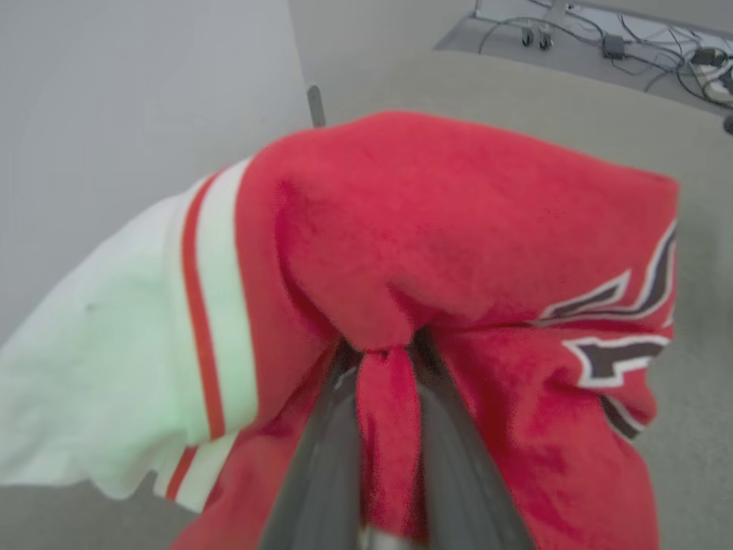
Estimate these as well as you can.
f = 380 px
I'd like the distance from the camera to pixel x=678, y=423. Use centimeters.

23.5

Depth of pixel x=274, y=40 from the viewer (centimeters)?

50.9

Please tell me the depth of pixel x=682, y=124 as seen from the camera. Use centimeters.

39.7

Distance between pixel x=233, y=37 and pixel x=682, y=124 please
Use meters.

0.535

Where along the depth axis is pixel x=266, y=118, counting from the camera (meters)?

0.547

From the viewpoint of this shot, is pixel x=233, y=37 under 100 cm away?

Yes

